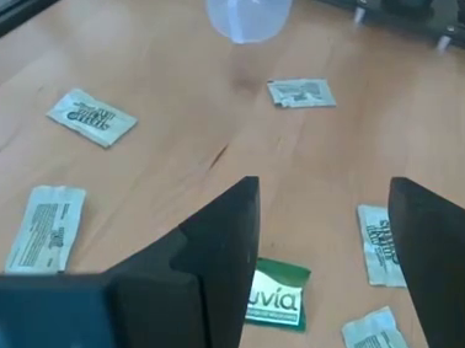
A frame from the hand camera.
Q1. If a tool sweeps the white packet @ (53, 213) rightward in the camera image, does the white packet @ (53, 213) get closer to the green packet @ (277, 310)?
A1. yes

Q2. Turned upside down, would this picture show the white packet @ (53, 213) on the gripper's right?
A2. yes

